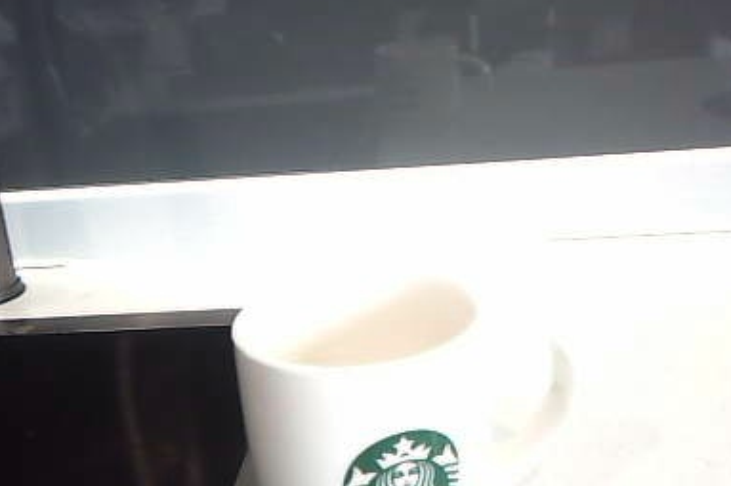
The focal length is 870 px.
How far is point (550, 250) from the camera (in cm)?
58.8
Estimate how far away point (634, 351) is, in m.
0.441
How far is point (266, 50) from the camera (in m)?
0.610
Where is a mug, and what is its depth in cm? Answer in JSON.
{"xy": [382, 385], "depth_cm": 25.4}
